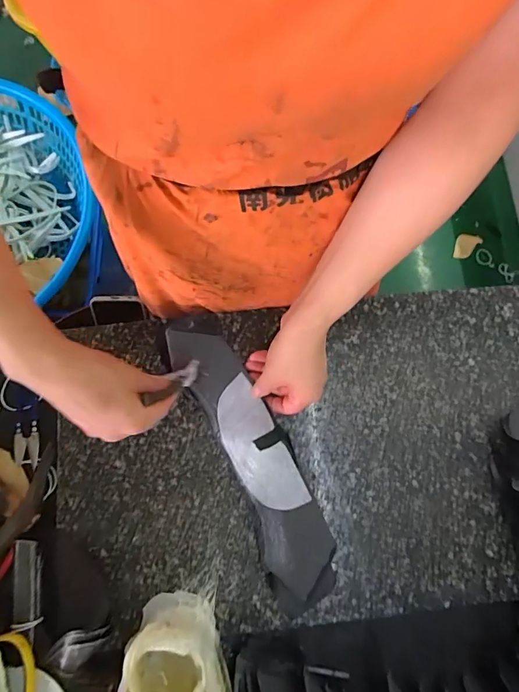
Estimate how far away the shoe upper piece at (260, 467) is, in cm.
45.3
